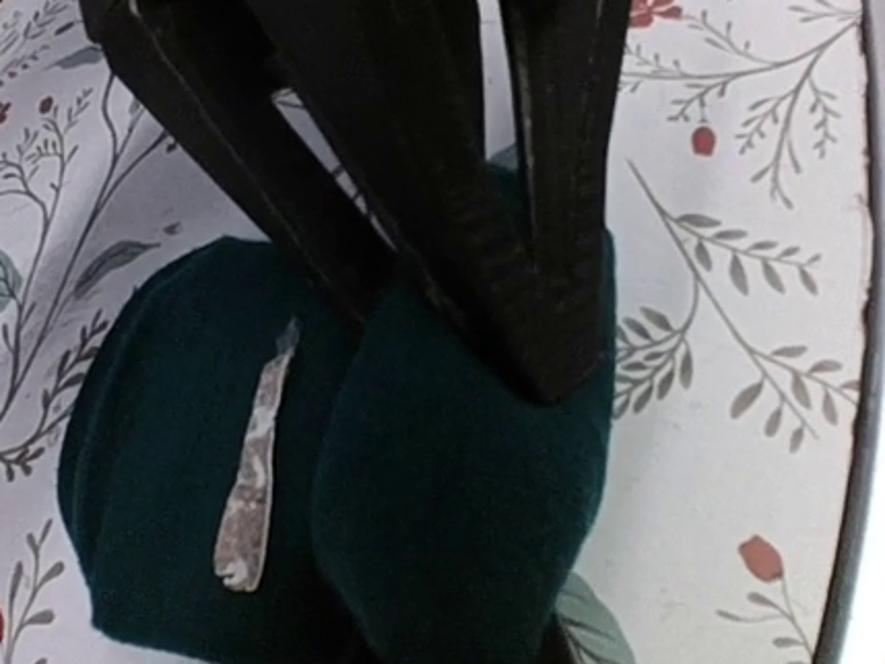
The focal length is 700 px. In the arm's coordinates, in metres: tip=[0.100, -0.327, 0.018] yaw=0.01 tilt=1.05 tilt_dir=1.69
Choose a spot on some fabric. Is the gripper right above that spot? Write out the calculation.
Fabric: pixel (149, 454)
Where the gripper would land: (460, 610)
Gap right in the picture ≈ -0.057 m
Gap up in the picture ≈ 0.025 m
Picture right, in the arm's axes = (cos(yaw), sin(yaw)) = (cos(0.01), sin(0.01)) = (1.000, 0.010)
Picture up, in the arm's axes = (-sin(yaw), cos(yaw)) = (-0.010, 1.000)
Move = gap right × picture right + gap up × picture up = -0.057 × (1.000, 0.010) + 0.025 × (-0.010, 1.000) = (-0.057, 0.024) m
Goal = tip + move = (0.100, -0.327) + (-0.057, 0.024) = (0.043, -0.303) m
Distance to move = √((-0.057)² + 0.024²) = 0.062 m
Lined up (within 0.02 m)? 0.062 ≥ 0.02, so no
